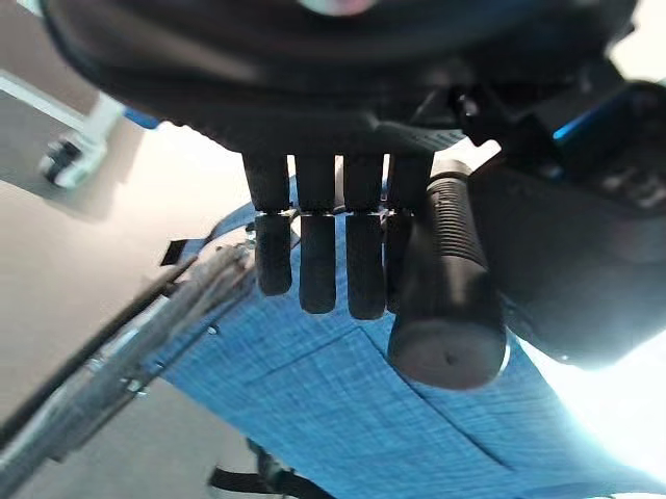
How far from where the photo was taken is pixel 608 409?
236 mm

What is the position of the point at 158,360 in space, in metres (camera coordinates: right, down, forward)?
(-0.147, 0.077, 0.244)

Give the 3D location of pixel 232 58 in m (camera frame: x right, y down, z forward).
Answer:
(-0.017, -0.029, 0.045)

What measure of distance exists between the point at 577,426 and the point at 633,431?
49 millimetres

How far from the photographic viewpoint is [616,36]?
0.137 ft

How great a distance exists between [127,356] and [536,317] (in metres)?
0.277

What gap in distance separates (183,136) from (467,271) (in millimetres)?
1290

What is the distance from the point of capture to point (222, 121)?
0.061m

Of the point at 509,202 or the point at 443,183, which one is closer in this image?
the point at 509,202

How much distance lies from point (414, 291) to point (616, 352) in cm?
3.7

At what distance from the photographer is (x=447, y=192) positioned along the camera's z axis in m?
0.104

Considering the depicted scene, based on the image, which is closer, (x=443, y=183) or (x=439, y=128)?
(x=439, y=128)

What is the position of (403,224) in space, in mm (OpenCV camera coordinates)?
(19, -13, 109)

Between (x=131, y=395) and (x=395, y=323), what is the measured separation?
0.271m

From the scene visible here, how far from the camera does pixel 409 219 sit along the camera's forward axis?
0.106 meters

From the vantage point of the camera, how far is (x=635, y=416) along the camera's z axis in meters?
0.242

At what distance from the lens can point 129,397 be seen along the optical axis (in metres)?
0.248

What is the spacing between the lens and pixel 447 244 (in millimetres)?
79

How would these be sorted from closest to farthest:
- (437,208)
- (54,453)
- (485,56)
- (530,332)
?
(485,56) → (530,332) → (437,208) → (54,453)

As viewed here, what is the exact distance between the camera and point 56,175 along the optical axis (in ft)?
2.096

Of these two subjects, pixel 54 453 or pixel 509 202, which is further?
pixel 54 453

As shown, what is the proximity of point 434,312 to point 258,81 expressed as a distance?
0.052 meters

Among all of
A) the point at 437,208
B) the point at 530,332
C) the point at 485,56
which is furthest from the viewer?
the point at 437,208
